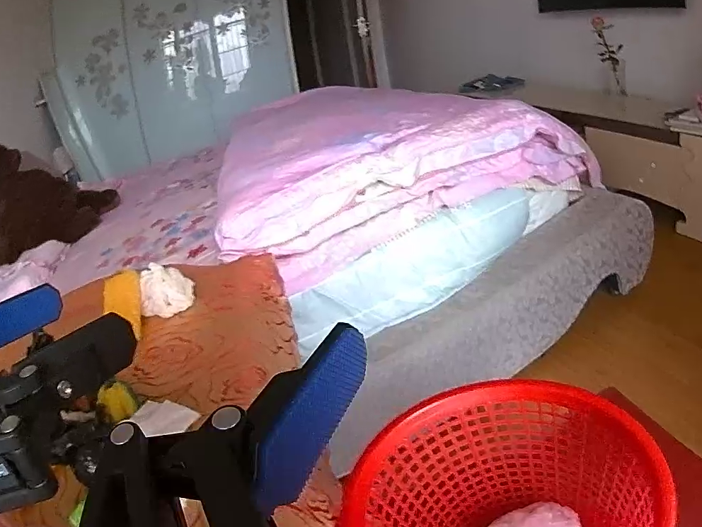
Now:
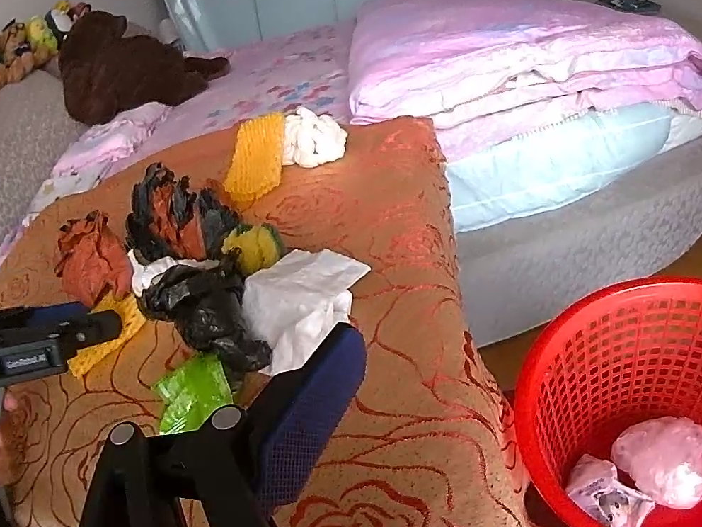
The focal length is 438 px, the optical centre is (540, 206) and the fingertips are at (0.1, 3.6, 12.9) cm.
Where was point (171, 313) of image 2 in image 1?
[64, 459]
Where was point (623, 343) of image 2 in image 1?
[457, 448]
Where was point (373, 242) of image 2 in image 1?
[212, 387]
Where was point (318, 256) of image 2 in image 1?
[160, 406]
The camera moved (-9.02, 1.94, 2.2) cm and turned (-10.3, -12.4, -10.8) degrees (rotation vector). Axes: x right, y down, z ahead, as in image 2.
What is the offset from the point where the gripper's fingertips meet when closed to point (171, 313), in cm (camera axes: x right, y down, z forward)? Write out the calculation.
Same point in image 1: (64, 459)
Lens distortion: too large to triangulate
Depth ≈ 15.2 cm
Right of the camera ≈ -18.1 cm
Down from the camera ≈ 5.2 cm
Offset = (right, down, depth) - fingertips = (-18.1, 5.2, 15.2) - (0.1, 3.6, 12.9) = (-18.2, 1.6, 2.3) cm
Would the fingertips close on that exact spot? no
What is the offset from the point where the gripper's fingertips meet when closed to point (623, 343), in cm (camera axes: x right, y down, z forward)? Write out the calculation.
Same point in image 1: (457, 448)
Lens distortion: too large to triangulate
Depth ≈ 32.1 cm
Right of the camera ≈ 6.4 cm
Down from the camera ≈ 10.5 cm
Offset = (right, down, depth) - fingertips = (6.4, 10.5, 32.1) - (0.1, 3.6, 12.9) = (6.3, 6.9, 19.2) cm
Would the fingertips close on that exact spot? no
